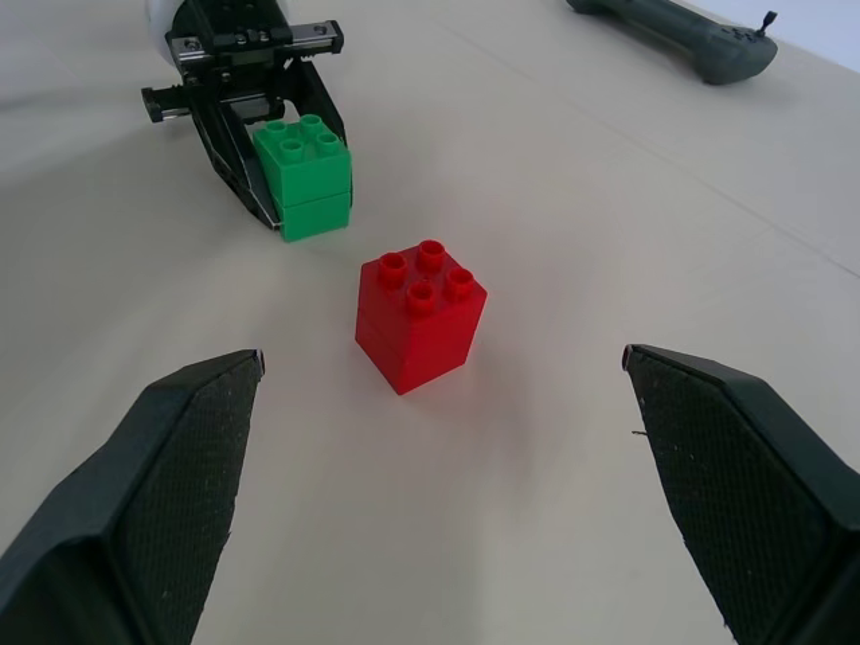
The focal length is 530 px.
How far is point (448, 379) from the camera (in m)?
0.196
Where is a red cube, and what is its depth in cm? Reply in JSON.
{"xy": [422, 301], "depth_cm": 16.4}
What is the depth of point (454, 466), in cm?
17.2
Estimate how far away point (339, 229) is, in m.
0.245
